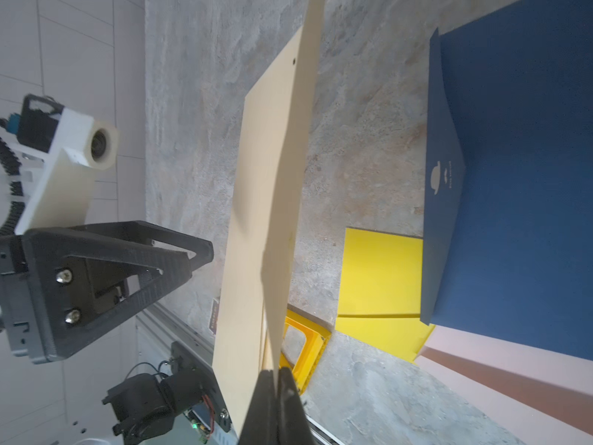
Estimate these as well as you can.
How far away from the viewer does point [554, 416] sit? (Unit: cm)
18.5
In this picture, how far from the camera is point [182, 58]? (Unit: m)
0.461
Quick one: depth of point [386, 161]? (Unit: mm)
254
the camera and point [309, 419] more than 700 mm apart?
no
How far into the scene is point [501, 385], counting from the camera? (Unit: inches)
7.9
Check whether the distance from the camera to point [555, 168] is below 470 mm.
yes
